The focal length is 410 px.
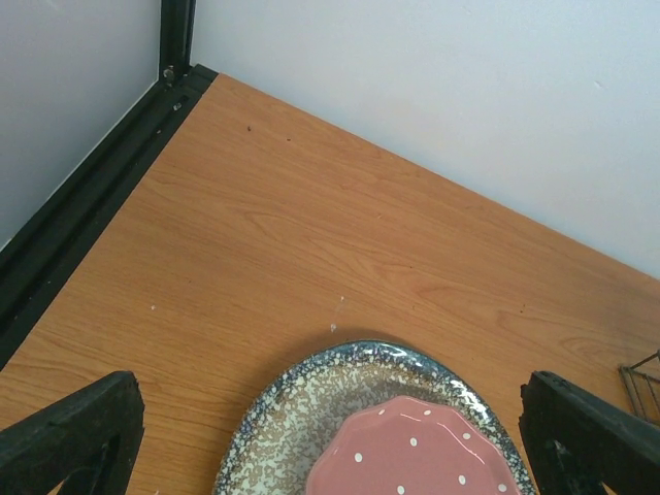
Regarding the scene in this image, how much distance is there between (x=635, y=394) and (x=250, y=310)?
1.567ft

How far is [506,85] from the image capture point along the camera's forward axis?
0.470 m

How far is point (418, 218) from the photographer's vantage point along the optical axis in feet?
1.674

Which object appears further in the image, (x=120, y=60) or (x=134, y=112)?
(x=134, y=112)

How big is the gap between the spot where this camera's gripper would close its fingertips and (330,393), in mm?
258

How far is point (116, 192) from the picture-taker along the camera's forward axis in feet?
1.286

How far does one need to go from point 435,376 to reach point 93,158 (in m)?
0.412

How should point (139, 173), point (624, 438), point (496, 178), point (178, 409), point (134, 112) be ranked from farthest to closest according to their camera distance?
point (496, 178) > point (134, 112) > point (139, 173) > point (178, 409) > point (624, 438)

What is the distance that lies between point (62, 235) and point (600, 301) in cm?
65.9

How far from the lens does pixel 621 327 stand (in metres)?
0.546

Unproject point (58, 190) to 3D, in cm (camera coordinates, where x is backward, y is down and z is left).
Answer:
(-39.1, -5.7, 26.3)

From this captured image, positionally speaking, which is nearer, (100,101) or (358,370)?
(358,370)

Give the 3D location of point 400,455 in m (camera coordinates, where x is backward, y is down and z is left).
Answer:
(-0.321, 0.166, -0.059)

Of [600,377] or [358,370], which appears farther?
[600,377]

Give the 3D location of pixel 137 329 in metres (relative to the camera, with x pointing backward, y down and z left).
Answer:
(-0.318, 0.064, 0.150)

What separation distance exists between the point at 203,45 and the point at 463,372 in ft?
1.643

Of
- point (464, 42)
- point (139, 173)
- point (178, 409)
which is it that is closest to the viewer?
point (178, 409)

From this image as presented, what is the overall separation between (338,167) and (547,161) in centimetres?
28.1

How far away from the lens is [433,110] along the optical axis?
0.515 meters

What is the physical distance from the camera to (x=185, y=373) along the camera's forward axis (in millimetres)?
313

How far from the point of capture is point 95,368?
0.292 meters

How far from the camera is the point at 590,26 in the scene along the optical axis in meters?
0.409

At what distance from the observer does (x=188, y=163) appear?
0.423 meters

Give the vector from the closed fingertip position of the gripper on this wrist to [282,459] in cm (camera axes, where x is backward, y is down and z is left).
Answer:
(-20.3, 12.2, 3.5)

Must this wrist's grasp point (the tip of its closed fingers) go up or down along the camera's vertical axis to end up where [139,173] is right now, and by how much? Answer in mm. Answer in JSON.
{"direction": "up", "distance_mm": 111}

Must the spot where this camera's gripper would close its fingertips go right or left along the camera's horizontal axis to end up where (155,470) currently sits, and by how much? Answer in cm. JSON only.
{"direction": "left", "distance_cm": 11.9}
